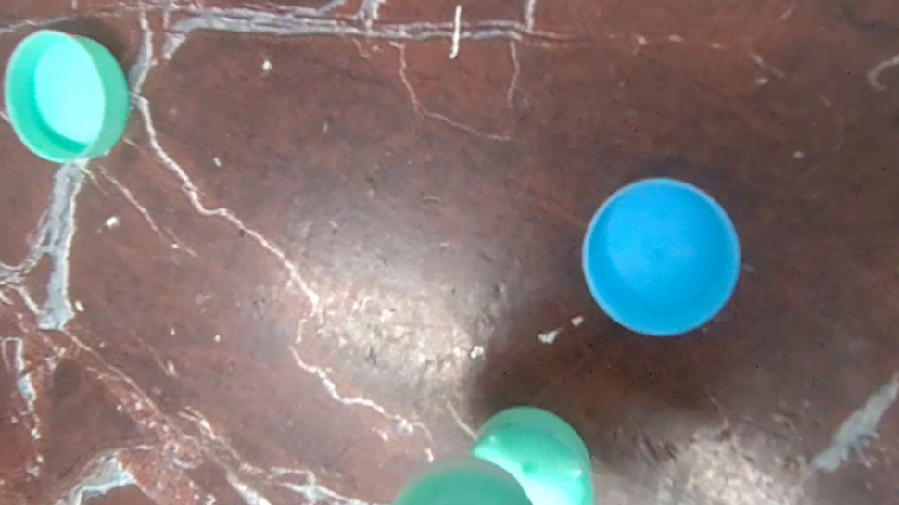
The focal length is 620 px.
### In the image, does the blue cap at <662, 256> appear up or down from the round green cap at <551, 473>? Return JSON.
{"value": "up"}

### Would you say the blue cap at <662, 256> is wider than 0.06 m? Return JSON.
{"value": false}

